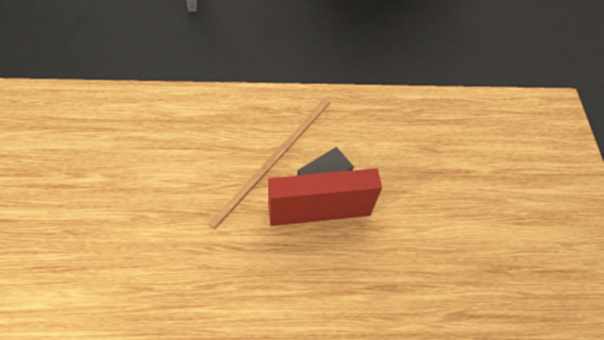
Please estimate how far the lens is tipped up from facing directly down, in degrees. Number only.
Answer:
30
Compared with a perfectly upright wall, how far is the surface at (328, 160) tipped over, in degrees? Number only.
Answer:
90
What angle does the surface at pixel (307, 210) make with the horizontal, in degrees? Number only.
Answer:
90
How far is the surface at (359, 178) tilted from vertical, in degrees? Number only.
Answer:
90
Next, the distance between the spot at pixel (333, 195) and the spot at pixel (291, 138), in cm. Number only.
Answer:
16
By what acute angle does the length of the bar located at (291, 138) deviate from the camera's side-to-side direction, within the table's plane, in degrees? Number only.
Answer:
53
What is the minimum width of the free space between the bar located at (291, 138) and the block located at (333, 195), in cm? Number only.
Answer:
4
